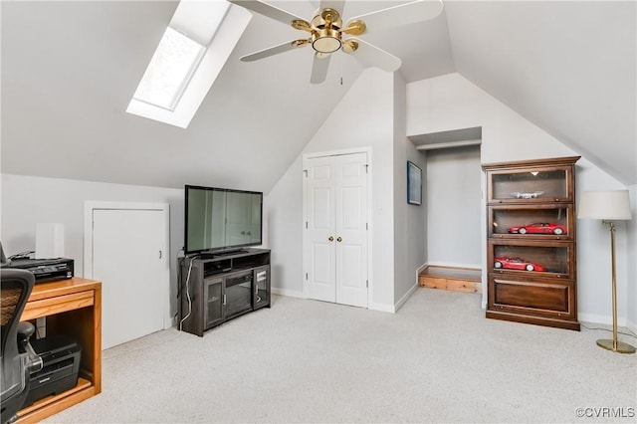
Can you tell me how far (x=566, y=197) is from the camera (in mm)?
3242

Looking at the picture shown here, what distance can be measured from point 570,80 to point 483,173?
1.75 m

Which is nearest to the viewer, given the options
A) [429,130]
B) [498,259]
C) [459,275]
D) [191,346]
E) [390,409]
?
[390,409]

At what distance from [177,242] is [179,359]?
4.18ft

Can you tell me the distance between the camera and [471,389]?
2.11m

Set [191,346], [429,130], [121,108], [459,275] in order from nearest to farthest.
[121,108] → [191,346] → [429,130] → [459,275]

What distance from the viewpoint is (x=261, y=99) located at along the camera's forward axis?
3.22 meters

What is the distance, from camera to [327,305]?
13.3 feet

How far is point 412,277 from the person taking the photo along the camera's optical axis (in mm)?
4660

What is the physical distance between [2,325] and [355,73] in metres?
3.85

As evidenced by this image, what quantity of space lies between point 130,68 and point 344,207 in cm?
270

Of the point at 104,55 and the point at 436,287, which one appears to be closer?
the point at 104,55

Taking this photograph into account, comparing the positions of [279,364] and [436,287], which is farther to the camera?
[436,287]

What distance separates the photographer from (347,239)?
4078mm

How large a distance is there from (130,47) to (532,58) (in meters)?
2.84

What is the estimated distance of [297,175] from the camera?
4.49 m

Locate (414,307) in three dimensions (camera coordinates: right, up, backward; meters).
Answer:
(1.21, -1.20, -3.97)

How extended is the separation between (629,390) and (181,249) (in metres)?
3.86

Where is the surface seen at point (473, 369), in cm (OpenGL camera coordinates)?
(116, -118, -237)

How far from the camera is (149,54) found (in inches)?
85.2

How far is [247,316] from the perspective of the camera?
358cm

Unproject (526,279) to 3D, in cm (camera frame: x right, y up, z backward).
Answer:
(223, -72, -338)
